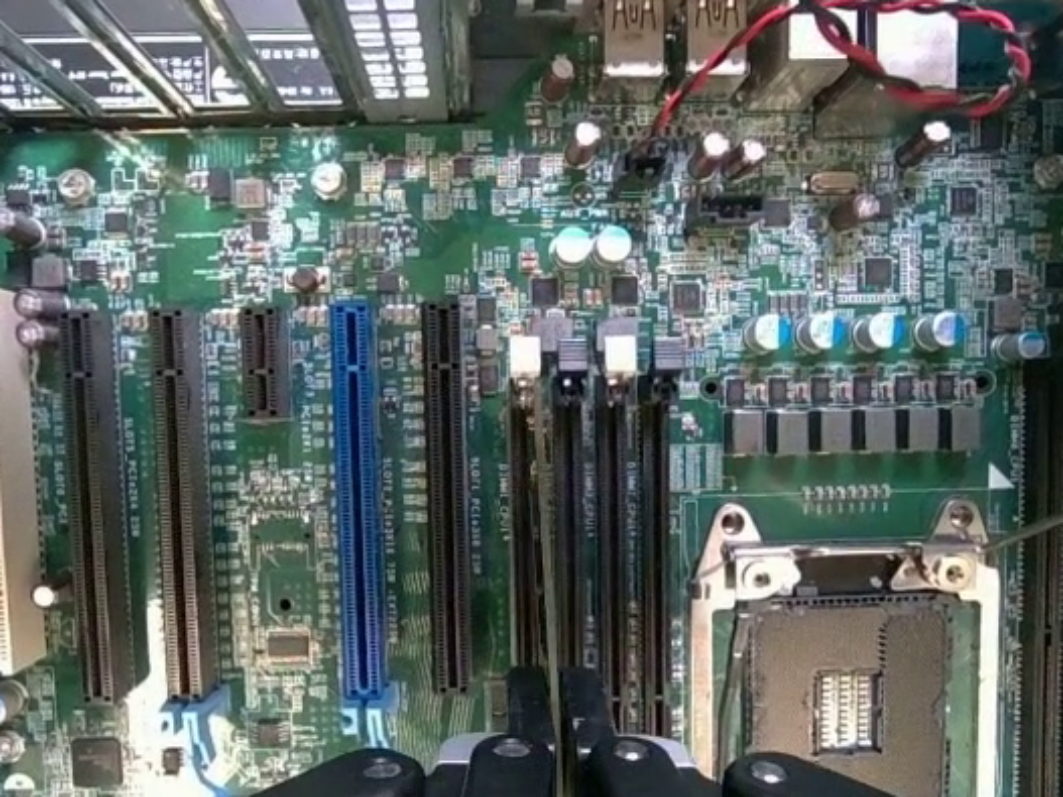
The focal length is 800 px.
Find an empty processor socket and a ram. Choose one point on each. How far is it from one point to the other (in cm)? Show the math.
Empty processor socket: pixel (844, 676), depth ≈ 19.3 cm
Ram: pixel (549, 586), depth ≈ 18.6 cm
Gap in the image plane ≈ 7.6 cm
Depth gap = 19.3 − 18.6 = 0.7 cm
Total distance = √(gap in the image plane² + depth gap²) = √(7.6² + 0.7²) = 7.6 cm
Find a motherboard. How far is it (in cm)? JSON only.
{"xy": [349, 202], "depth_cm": 18.6}
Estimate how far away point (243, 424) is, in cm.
18.8
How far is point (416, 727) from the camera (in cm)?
19.3
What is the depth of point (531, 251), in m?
0.187
